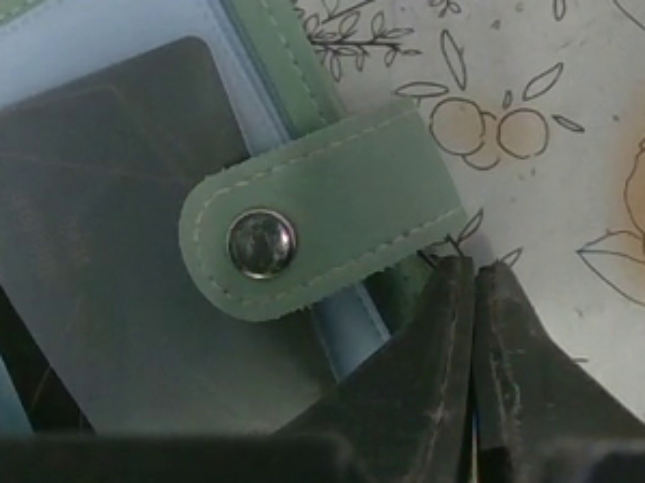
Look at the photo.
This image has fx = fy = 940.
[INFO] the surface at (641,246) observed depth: 145 mm
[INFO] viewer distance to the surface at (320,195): 135 mm
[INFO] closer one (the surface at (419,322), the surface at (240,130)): the surface at (419,322)
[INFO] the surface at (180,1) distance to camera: 148 mm
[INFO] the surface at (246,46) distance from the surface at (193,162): 20 mm
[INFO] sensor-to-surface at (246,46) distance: 148 mm
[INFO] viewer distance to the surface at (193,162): 150 mm
